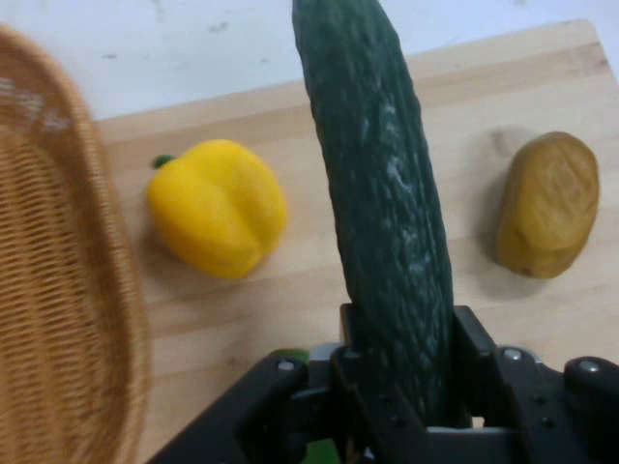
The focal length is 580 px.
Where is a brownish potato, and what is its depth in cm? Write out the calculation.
Position in the image: (546, 205)
Opposite edges: (535, 278), (564, 133)
Span in pixels = sqrt((564 - 535)^2 + (278 - 133)^2) = 148 px
True span: about 8.7 cm
Distance = focal length * true span / span in pixels = 580 * 8.7 / 148 = 34.1 cm
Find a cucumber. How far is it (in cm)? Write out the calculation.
Position in the image: (382, 193)
Opposite edges: (334, 217), (438, 195)
Span in pixels = sqrt((438 - 334)^2 + (217 - 195)^2) = 106 px
True span: about 2.9 cm
Distance = focal length * true span / span in pixels = 580 * 2.9 / 106 = 15.9 cm
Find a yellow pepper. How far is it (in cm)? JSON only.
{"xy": [218, 205], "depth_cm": 32.5}
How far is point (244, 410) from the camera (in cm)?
11.2
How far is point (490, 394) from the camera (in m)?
0.13
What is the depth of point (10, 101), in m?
0.40
